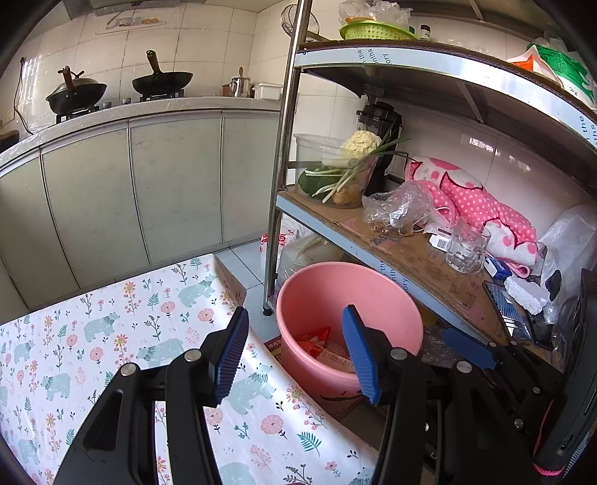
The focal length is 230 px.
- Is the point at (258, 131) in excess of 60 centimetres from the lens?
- Yes.
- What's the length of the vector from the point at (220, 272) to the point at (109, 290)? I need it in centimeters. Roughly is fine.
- As the crow flies, the point at (220, 272) to the point at (109, 290) is 19 centimetres.
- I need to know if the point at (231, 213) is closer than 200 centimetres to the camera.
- Yes.
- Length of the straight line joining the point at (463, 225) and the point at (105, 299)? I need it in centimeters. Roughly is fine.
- The point at (105, 299) lies at a distance from the point at (463, 225) of about 63 centimetres.
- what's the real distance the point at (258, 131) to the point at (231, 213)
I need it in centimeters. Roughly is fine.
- The actual distance between the point at (258, 131) and the point at (231, 213) is close to 43 centimetres.
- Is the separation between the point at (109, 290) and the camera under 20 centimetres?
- No.
